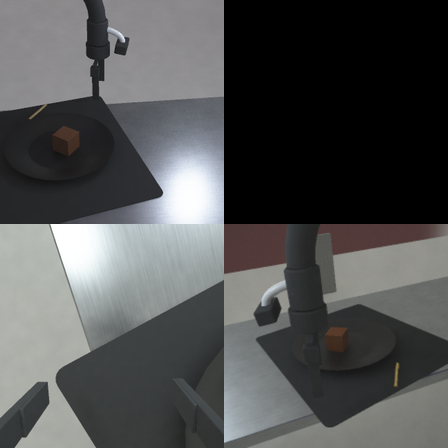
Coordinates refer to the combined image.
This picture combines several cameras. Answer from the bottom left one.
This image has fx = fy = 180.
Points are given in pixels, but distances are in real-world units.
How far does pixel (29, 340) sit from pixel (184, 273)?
Approx. 31.1 in

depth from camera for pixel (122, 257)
Approx. 6.9 in

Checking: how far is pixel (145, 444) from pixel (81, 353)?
Approx. 25.5 in

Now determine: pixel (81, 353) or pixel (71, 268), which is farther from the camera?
Pixel (81, 353)

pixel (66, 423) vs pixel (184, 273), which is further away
Pixel (66, 423)

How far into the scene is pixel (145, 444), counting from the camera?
Approx. 7.9 in

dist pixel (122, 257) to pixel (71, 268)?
Approx. 2.0 in

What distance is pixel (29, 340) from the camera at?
Approx. 32.3 in

